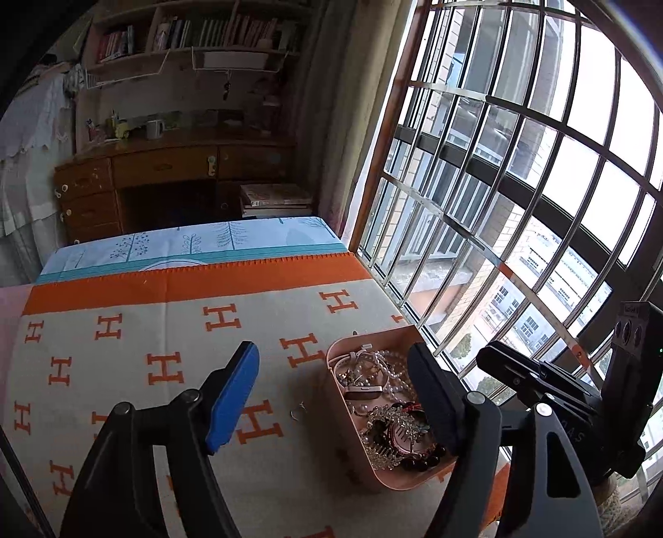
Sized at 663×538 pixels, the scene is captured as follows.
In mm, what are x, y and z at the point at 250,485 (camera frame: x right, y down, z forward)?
(-74, 189, 170)

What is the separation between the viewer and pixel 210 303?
327mm

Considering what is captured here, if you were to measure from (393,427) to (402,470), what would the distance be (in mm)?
52

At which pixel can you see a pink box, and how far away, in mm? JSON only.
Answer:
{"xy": [375, 475], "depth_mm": 164}

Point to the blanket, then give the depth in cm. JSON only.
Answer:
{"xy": [124, 356], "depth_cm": 22.6}

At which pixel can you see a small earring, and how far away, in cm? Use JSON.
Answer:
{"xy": [298, 412], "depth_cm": 24.3}

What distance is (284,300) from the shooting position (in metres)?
0.364

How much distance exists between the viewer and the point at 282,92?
1.139 metres

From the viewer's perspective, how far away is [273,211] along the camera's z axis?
2.834ft

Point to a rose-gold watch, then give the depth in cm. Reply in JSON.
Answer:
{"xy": [363, 391], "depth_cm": 25.0}

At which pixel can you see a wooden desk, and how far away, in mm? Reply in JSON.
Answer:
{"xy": [166, 164], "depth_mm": 814}

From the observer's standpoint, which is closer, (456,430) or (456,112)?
(456,430)

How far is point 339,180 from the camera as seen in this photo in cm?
73.4

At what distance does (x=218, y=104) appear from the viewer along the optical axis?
1111 millimetres

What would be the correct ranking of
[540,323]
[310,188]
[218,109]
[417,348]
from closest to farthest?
1. [417,348]
2. [540,323]
3. [310,188]
4. [218,109]

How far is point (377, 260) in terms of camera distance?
1052 millimetres

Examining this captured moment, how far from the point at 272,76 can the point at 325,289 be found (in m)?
1.364

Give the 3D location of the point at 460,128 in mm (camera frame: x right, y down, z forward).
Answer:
(389, -454, 584)

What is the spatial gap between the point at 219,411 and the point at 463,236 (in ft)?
2.320

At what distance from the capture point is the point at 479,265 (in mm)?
610

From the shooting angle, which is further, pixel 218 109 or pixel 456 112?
pixel 218 109

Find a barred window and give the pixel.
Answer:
[517, 186]

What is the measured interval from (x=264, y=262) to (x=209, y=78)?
4.495 feet
